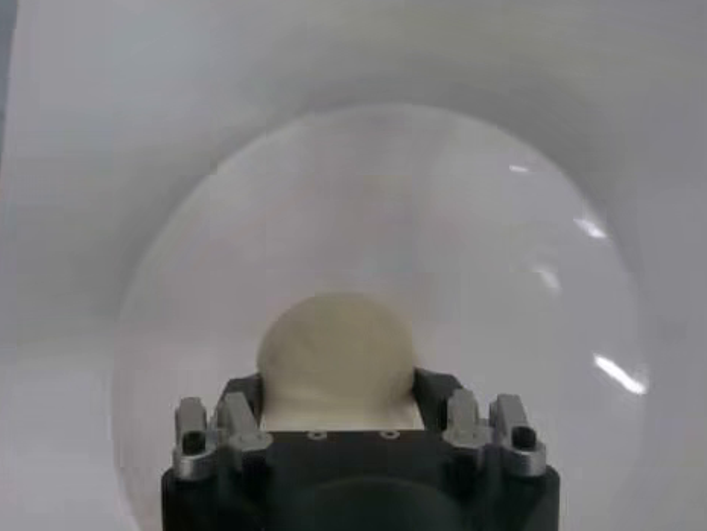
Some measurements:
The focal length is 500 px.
* **true distance the bare plate located at (513, 268) to the spot at pixel (634, 463):** 153 millimeters.
* **the bare plate located at (513, 268) depth from viewpoint:** 311 millimeters.
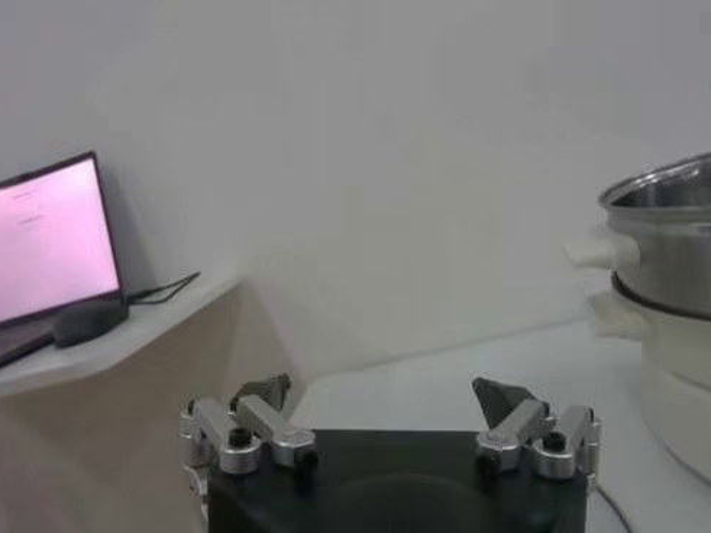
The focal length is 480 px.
* **true distance the spot at pixel (666, 401) to the spot at pixel (553, 139):** 402 millimeters.
* **the spot at pixel (485, 94) depth from viewpoint:** 658 millimeters.
